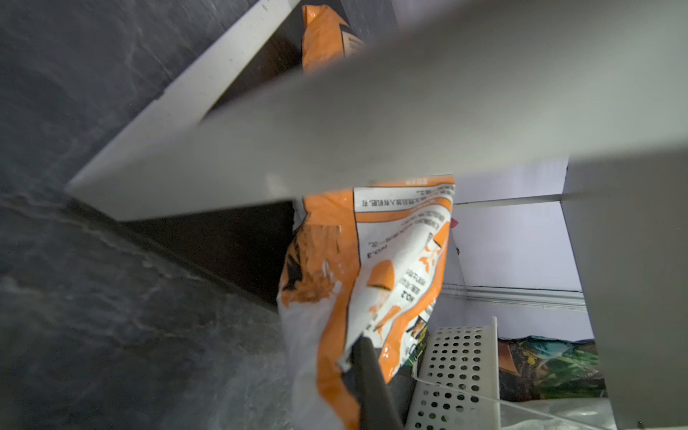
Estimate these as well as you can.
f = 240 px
distance from the orange bag near [391, 261] to the point at [153, 129] (inches): 3.5
depth to the orange bag near [391, 261] (inches): 3.2
sensor-to-point at [332, 207] distance (inches): 3.6
dist the point at [86, 79] to the point at [332, 207] (inches): 3.2
3D dist the point at [94, 398] to the point at [99, 33] (inches): 4.0
estimated depth of the point at [94, 398] (inches): 2.7
real distance the point at [166, 311] to the point at [383, 308] (inches): 2.9
